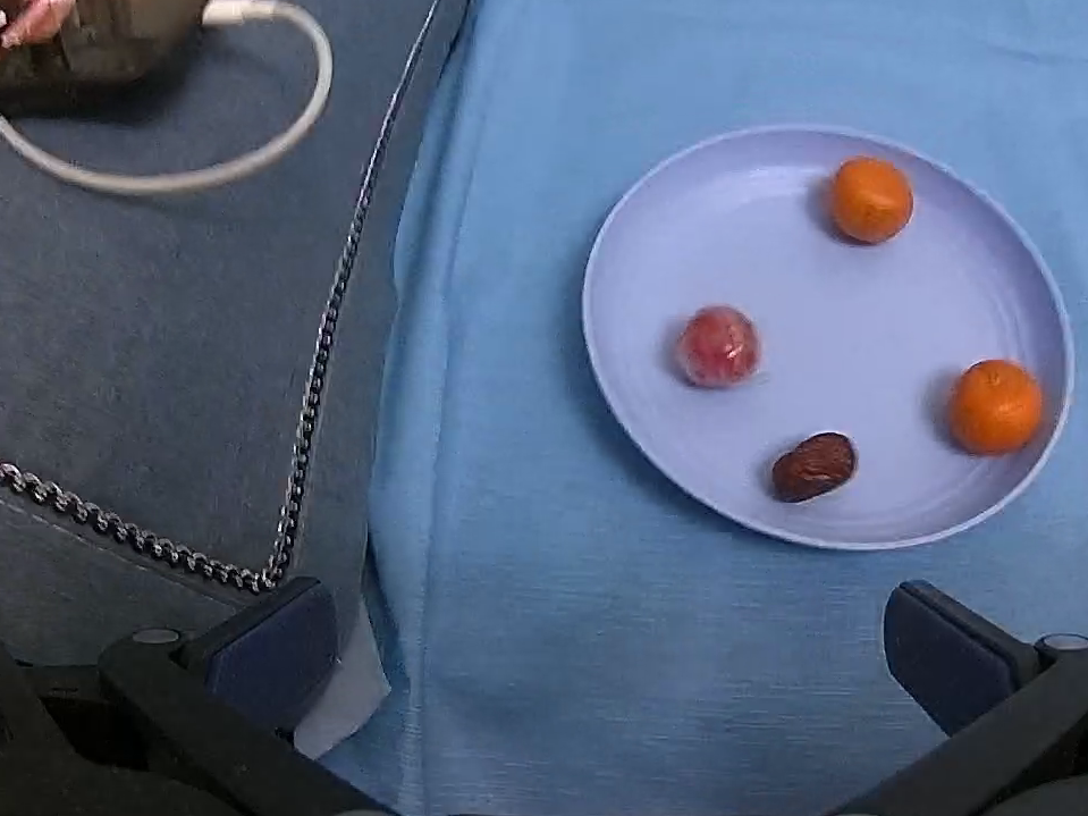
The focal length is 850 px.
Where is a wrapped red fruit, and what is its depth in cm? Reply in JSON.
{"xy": [717, 345], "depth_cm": 31.2}
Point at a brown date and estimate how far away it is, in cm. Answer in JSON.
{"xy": [812, 468], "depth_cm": 29.1}
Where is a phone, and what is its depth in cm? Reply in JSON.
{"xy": [35, 28], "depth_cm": 20.6}
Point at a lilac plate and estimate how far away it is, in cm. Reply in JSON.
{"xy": [868, 520], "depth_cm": 29.8}
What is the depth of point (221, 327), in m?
0.23
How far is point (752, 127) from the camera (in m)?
0.36
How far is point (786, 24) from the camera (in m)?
0.45
